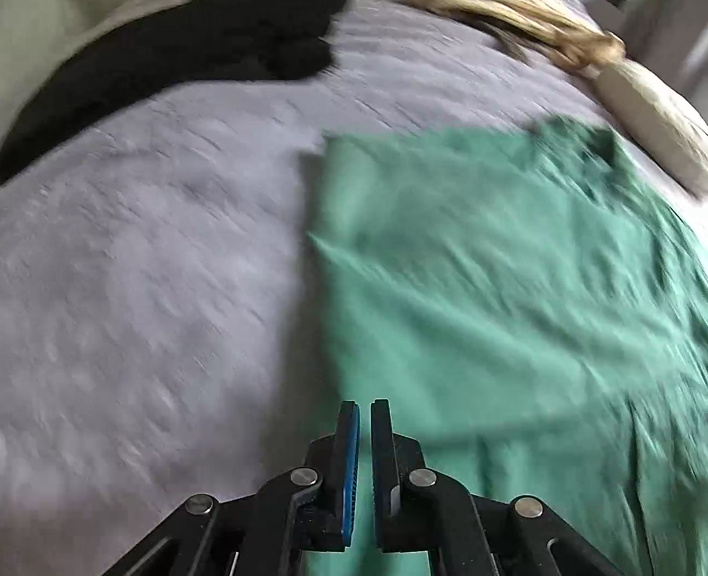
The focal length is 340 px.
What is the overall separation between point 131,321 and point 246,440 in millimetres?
96

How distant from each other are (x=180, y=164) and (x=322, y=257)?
0.127m

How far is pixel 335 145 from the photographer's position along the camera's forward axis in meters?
0.236

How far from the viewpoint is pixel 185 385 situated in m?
0.158

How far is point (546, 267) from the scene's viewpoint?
20.1 cm

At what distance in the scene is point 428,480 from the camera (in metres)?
0.067

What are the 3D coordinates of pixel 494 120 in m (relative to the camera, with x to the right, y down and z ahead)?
(0.135, -0.168, 0.287)

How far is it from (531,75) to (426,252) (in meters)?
0.443

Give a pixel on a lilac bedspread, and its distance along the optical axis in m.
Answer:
[116,288], 0.171 m

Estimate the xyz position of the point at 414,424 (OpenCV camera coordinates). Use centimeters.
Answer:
(2.7, 6.1, 14.3)

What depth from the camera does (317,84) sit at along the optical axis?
11.00 inches

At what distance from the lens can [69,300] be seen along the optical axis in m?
0.162

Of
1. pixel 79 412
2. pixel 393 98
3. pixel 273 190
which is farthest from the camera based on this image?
pixel 393 98

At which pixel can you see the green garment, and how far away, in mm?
(501, 288), 191 mm

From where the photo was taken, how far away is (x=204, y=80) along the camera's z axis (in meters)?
0.258

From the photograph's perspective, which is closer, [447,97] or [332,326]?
[332,326]

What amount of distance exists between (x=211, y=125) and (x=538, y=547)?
0.297m

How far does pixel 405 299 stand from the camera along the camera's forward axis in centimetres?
16.8

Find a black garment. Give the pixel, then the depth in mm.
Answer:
[188, 51], 249 mm
